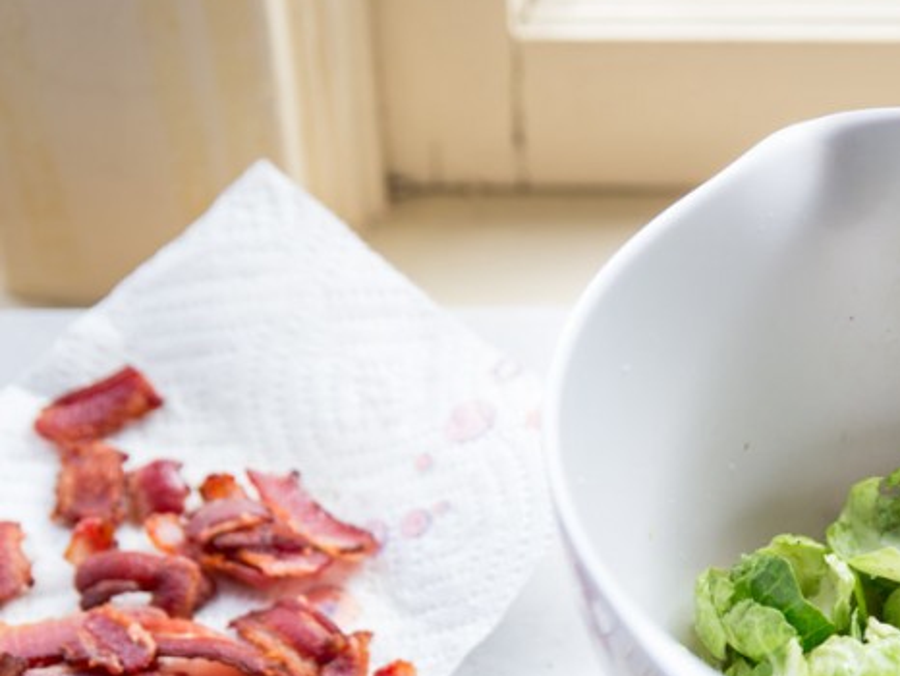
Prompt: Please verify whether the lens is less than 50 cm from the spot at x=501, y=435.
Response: no

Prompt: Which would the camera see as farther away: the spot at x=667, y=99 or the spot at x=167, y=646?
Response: spot at x=667, y=99

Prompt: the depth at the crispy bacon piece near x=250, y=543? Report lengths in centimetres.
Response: 83.6

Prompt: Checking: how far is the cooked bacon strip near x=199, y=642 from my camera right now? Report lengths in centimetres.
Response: 80.4

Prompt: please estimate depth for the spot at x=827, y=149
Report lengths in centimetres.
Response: 74.7

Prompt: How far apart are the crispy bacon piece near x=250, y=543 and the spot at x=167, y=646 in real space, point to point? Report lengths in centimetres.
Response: 5.1

